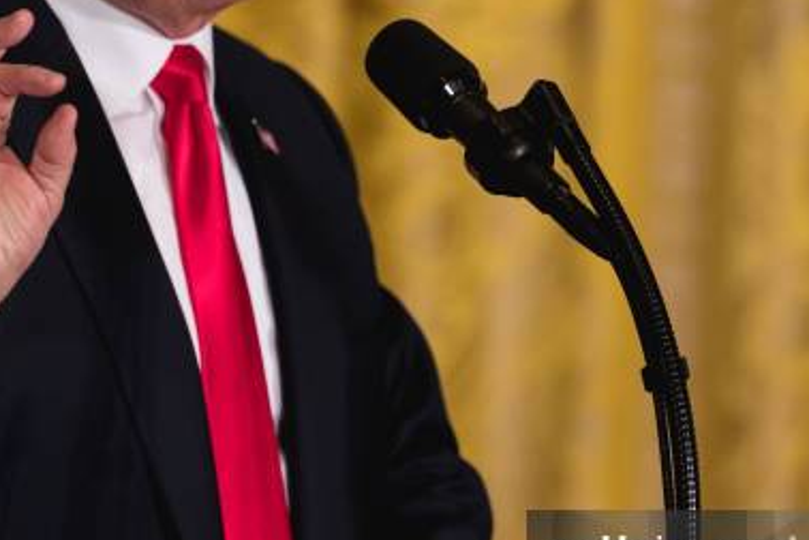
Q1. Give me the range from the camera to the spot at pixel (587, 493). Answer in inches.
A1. That's 122.5 in.

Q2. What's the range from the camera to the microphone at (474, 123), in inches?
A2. It's about 73.2 in away.

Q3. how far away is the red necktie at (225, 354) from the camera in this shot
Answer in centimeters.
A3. Roughly 217.0 cm.

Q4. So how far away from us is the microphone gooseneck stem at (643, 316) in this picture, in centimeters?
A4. Its depth is about 178.9 cm.

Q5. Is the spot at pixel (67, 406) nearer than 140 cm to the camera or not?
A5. no

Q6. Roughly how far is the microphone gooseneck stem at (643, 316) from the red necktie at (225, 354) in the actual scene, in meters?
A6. Looks like 0.466 m.

